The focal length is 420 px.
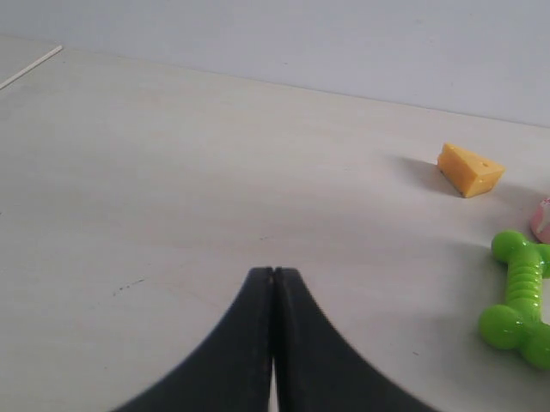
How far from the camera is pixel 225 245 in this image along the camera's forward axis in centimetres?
36.8

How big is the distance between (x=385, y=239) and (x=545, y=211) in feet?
0.523

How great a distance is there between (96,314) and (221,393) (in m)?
0.271

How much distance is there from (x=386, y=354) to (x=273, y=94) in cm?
43.4

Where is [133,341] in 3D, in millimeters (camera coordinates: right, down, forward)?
(-94, 103, 286)

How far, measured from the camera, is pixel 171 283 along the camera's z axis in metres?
0.327

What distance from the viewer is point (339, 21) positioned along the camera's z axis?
0.607m

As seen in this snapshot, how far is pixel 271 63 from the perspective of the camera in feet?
2.150

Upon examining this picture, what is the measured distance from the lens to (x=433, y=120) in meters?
0.631

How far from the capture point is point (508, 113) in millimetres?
656

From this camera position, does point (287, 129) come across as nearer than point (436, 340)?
No

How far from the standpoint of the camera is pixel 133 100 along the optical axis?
56.7cm

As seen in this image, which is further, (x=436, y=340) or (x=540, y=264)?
(x=540, y=264)

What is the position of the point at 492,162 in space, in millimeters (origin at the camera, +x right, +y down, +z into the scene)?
(240, -27, 467)

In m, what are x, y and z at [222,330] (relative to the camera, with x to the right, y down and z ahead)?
(-0.010, 0.028, 0.082)

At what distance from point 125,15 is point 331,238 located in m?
0.489

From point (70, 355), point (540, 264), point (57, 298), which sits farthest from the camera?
point (540, 264)

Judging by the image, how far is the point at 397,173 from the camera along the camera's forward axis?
49.4 cm

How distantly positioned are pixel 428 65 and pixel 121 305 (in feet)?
1.760

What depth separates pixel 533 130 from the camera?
643 mm

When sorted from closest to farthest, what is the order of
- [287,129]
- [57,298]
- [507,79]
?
[57,298], [287,129], [507,79]

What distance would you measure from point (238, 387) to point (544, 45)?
0.686 metres

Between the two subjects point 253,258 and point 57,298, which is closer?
point 57,298
